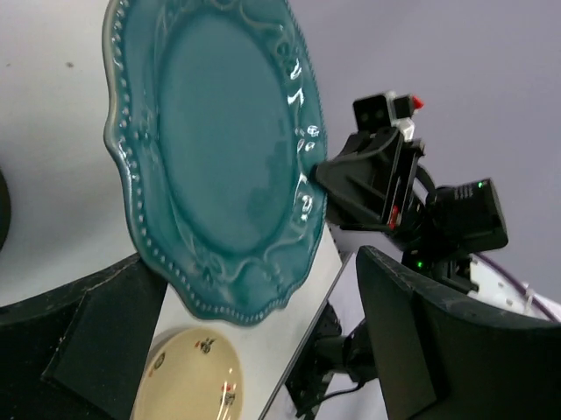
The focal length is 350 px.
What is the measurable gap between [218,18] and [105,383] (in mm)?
173

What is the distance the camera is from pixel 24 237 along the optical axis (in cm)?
28.0

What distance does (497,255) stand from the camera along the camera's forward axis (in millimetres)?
670

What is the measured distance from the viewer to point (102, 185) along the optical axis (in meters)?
0.345

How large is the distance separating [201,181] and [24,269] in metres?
0.220

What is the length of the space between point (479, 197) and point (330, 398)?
46.8 centimetres

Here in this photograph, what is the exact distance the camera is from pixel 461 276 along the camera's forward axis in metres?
0.383

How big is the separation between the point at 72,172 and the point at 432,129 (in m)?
0.583

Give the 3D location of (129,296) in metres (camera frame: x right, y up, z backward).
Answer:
(-0.046, -0.027, -0.109)

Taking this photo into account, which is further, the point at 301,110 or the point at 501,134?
the point at 501,134

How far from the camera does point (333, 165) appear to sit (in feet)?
0.895

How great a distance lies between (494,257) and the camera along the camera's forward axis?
0.674 metres

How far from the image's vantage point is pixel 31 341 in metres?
0.066

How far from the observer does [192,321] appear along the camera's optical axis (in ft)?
1.323

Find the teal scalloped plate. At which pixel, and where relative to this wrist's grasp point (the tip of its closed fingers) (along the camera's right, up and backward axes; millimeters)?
(219, 166), offset (-21, 39, -18)

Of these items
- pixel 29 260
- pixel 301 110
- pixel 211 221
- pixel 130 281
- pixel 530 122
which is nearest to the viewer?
pixel 130 281

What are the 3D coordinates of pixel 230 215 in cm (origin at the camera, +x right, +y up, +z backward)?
(-2.2, -0.1, -17.1)

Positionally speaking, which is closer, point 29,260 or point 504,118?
point 29,260
